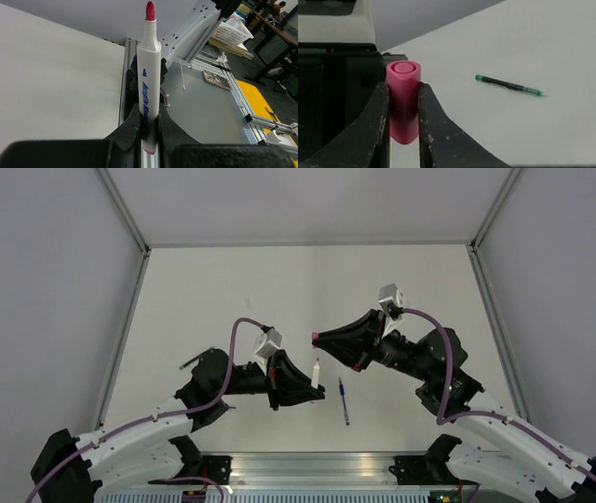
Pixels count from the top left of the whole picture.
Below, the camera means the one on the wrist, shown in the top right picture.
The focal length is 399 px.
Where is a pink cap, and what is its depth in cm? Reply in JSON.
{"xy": [403, 85], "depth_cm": 13.9}
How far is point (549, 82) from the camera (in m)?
0.61
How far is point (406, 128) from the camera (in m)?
0.15
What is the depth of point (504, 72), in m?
0.66
